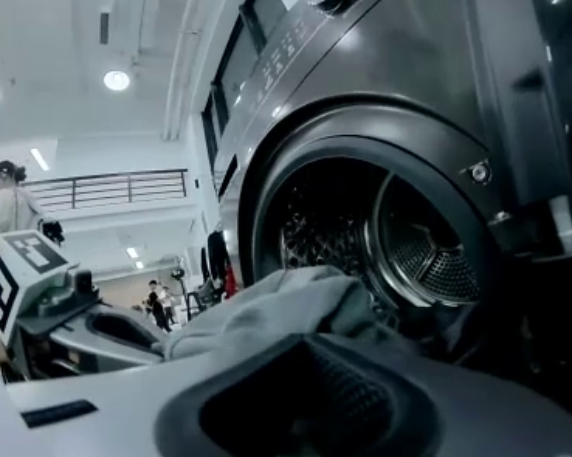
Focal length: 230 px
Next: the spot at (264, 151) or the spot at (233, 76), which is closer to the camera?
The spot at (264, 151)
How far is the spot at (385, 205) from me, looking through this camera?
70.2 cm
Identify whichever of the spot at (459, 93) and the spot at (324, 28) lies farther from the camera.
The spot at (324, 28)
